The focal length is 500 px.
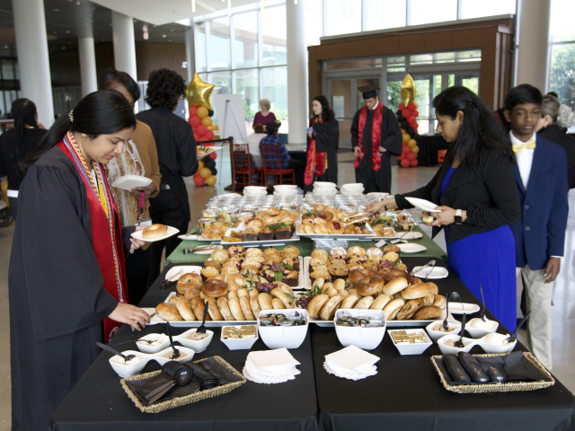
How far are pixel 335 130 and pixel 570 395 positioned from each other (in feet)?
19.2

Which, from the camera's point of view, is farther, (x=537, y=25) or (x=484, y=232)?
(x=537, y=25)

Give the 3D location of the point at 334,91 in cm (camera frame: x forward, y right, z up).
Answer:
(1569, 149, 392)

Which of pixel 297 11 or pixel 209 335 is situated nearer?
pixel 209 335

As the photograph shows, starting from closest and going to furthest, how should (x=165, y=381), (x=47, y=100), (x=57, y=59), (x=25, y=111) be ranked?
(x=165, y=381), (x=25, y=111), (x=47, y=100), (x=57, y=59)

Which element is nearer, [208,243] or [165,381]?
[165,381]

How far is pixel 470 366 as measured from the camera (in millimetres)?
1265

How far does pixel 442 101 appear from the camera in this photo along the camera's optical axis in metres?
2.19

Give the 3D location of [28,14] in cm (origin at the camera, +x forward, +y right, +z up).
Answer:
(1161, -596, 462)

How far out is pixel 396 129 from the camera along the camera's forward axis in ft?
18.1

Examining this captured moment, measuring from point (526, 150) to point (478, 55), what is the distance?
11.2 m

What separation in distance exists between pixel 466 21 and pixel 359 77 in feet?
11.2

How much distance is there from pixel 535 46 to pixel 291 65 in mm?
6528

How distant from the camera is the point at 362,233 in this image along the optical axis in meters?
2.80

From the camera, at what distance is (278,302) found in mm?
1698

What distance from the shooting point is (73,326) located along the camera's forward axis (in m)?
1.56

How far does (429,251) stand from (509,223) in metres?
0.54

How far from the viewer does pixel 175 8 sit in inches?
549

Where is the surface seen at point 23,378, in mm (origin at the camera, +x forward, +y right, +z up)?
(1686, -880, -544)

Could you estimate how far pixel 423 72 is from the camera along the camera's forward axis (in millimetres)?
13541

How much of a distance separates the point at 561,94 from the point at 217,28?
40.0 feet

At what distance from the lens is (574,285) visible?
13.8 ft

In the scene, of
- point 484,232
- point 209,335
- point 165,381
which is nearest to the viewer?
point 165,381
